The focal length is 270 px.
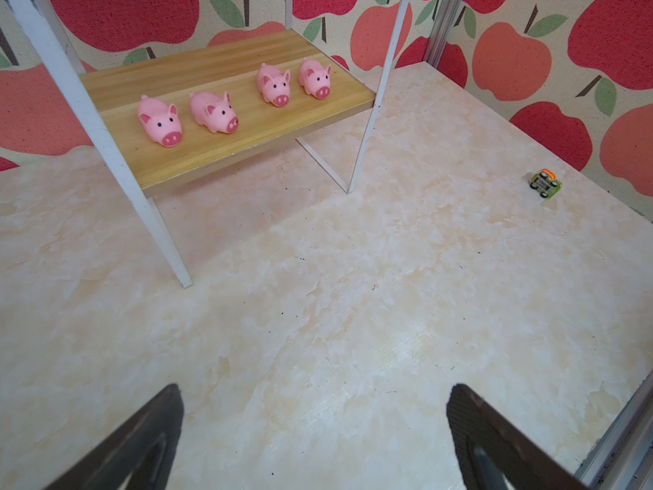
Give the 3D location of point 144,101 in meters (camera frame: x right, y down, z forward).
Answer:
(-0.167, -0.122, 0.242)

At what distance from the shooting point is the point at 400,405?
0.310m

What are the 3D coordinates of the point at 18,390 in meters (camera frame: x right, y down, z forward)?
(-0.319, 0.141, 0.274)

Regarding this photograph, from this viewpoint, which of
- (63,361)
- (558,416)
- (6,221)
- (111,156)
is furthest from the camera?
(6,221)

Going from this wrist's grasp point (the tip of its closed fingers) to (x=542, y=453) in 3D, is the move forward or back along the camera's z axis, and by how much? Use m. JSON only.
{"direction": "back", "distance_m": 0.029}

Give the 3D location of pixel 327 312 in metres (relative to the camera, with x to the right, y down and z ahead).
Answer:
(0.000, 0.082, 0.356)

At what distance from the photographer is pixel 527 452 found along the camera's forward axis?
67mm

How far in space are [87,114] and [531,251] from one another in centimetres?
55.9

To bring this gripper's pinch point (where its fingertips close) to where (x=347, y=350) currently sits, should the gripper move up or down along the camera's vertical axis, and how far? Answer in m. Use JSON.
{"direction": "down", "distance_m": 0.070}

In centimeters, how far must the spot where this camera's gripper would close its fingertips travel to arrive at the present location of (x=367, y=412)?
24.4

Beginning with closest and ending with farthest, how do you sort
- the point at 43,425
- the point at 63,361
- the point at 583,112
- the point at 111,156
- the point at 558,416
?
the point at 111,156 → the point at 43,425 → the point at 63,361 → the point at 558,416 → the point at 583,112

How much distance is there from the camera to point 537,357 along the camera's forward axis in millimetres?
357

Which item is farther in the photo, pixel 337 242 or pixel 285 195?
pixel 285 195

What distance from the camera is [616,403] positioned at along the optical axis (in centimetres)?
33.9

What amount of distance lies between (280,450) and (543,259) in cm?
45.2

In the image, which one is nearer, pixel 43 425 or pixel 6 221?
pixel 43 425

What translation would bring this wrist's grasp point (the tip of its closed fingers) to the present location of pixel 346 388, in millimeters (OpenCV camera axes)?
(25, 102, 217)

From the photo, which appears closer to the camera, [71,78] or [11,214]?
[71,78]

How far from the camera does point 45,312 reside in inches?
12.44

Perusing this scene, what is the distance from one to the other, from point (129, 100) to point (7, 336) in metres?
0.285

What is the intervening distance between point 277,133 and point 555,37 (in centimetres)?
65.5

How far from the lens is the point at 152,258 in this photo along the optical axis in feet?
1.207

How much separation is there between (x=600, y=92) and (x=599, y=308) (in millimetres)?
413

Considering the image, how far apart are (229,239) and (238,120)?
168mm

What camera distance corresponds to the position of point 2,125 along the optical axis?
38.5cm

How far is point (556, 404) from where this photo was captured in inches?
13.00

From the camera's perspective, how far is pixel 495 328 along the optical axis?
37.1 centimetres
